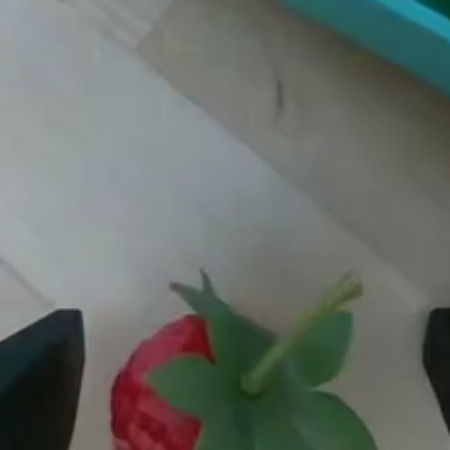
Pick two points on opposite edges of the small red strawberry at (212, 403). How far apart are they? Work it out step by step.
Real size ≈ 3.5 cm
Edge pixels: (111, 402), (346, 405)
Size in the image = √((346 − 111)² + (405 − 402)²) = 235 px
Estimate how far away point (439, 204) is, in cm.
11.0
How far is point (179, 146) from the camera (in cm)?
11.7
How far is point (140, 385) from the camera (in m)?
0.09
